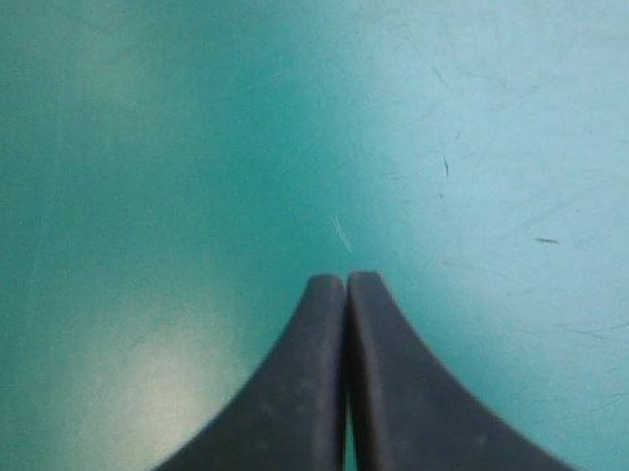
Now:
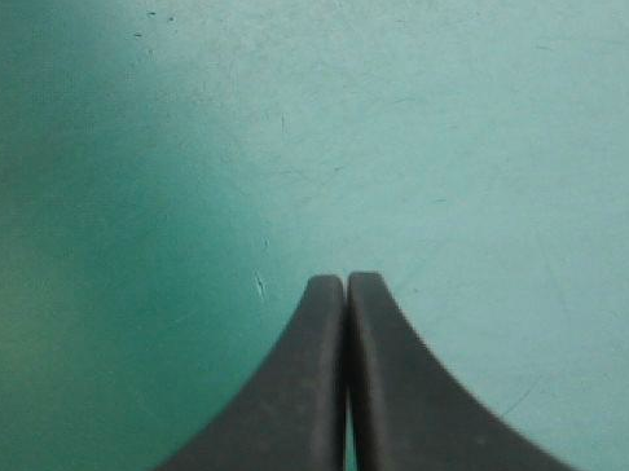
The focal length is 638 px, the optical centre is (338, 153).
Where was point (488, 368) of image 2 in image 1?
[620, 288]
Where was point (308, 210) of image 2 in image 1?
[501, 117]
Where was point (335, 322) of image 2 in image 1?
on the gripper
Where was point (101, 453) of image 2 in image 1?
[303, 257]
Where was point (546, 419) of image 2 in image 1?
out of view
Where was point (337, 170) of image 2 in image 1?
[535, 88]
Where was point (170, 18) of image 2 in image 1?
out of view
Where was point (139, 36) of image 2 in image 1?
out of view
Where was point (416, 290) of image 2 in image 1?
[577, 211]
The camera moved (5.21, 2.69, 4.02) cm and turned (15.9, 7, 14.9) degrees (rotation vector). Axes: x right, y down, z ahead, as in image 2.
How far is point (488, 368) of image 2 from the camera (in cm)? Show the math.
In image 1: (620, 288)
Lens distortion: small
Without the rotation = (620, 288) rotated by (-15.9, -7, -14.9) degrees = (600, 402)
Parallax in x = 600 - 488 = 112 px
Pixels from centre = 600 - 338 = 262 px
Depth = (focal length · move right - pixels from centre · move ahead) / parallax = (638 · 5.21 - 262 · 4.02) / 112 = (3323.98 - 1053.24) / 112 = 2270.74 / 112 = 20.3 cm
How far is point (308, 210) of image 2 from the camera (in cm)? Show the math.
In image 1: (501, 117)
Lens distortion: small
Without the rotation = (501, 117) rotated by (-15.9, -7, -14.9) degrees = (431, 262)
Parallax in x = 431 - 308 = 123 px
Pixels from centre = 431 - 338 = 93 px
Depth = (focal length · move right - pixels from centre · move ahead) / parallax = (638 · 5.21 - 93 · 4.02) / 123 = (3323.98 - 373.86) / 123 = 2950.12 / 123 = 24.0 cm
